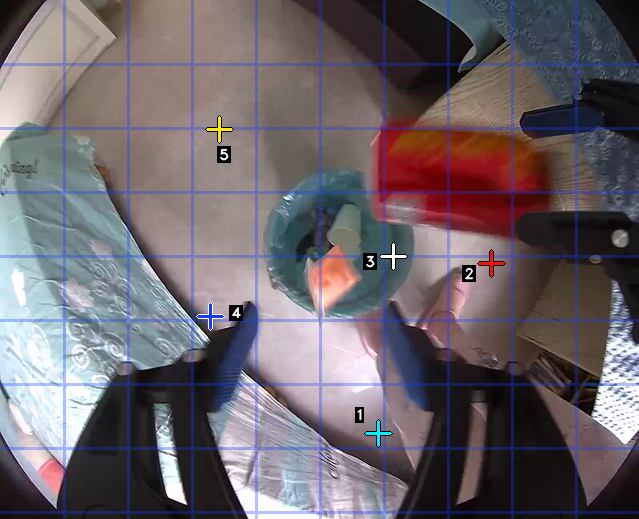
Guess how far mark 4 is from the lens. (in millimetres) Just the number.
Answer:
647
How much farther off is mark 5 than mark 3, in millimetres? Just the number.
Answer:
157
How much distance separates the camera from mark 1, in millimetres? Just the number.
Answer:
756
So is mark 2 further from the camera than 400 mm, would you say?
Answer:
yep
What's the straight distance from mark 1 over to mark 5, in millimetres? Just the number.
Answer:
1204
